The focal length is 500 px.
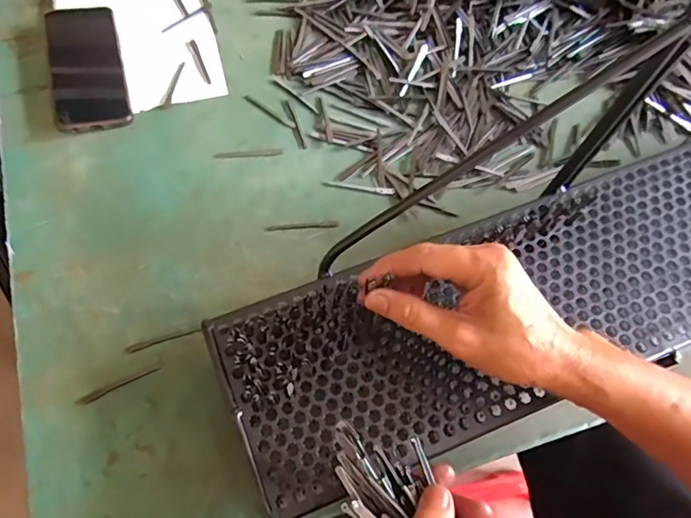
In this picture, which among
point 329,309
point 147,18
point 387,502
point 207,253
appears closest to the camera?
point 387,502

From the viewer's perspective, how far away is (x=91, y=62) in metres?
0.522

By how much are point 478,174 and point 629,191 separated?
5.20 inches

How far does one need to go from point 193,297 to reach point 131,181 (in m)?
0.142

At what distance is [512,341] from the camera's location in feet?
0.949

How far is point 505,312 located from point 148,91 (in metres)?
0.433

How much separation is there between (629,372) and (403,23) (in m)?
0.448

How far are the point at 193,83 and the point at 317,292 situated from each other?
0.305 meters

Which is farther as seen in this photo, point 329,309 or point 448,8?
point 448,8

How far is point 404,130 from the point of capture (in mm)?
528

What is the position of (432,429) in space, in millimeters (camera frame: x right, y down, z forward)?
(57, 113, 339)

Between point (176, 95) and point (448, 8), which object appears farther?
point (448, 8)

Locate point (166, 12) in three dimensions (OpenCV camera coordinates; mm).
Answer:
(-211, -290, 577)

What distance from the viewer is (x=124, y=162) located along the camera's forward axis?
490 mm

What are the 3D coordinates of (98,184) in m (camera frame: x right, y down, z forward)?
(-0.245, -0.073, 0.479)

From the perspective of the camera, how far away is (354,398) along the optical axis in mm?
344

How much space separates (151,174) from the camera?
487mm

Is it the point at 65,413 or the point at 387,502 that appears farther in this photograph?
the point at 65,413

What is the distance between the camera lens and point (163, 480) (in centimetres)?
37.4

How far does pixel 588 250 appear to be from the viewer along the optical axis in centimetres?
40.8

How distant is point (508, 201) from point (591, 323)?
160 millimetres

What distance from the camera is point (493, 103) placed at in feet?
1.787

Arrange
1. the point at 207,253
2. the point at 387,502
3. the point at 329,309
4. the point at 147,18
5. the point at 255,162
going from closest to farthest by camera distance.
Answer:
the point at 387,502, the point at 329,309, the point at 207,253, the point at 255,162, the point at 147,18
